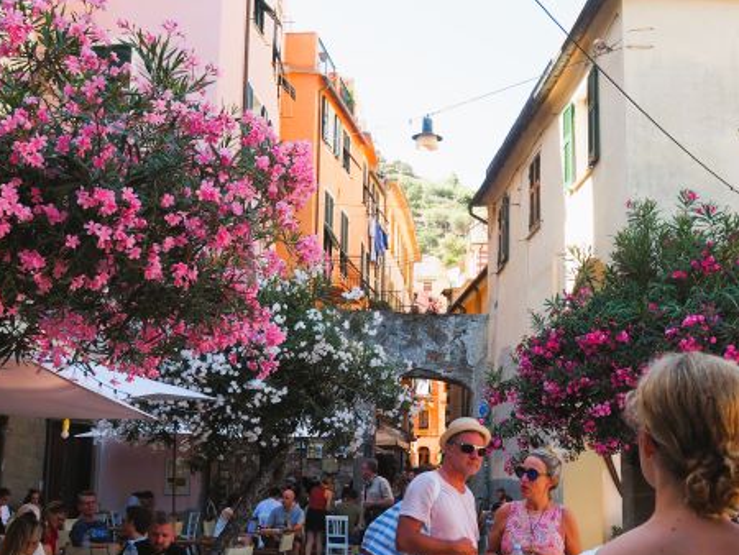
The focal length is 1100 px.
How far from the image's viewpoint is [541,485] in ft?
19.6

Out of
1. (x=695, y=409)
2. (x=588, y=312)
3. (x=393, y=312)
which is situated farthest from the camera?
(x=393, y=312)

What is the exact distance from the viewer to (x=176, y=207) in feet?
19.2

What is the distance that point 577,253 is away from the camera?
50.7 feet

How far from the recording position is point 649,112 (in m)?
15.8

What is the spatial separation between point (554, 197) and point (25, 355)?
14.5 meters

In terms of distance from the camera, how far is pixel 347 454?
1775cm

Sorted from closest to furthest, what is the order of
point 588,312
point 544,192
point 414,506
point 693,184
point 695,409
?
point 695,409 < point 414,506 < point 588,312 < point 693,184 < point 544,192

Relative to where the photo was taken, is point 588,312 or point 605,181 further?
point 605,181

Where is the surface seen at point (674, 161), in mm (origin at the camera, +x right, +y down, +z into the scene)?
(4383, -1667, 15661)

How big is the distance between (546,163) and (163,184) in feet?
53.2

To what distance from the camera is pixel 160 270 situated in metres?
5.75

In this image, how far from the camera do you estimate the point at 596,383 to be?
475 inches

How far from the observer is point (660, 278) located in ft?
41.2

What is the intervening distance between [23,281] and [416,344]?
895 inches

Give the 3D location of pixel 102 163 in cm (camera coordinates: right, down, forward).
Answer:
(-132, -57, 555)

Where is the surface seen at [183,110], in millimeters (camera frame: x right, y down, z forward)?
(-1011, -906, 6066)

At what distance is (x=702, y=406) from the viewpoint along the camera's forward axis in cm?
212

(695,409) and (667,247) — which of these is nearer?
(695,409)

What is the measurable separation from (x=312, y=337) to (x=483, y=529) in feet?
27.0

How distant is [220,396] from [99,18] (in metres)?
8.68

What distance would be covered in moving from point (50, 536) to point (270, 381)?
4.89m

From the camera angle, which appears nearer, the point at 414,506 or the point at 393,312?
the point at 414,506
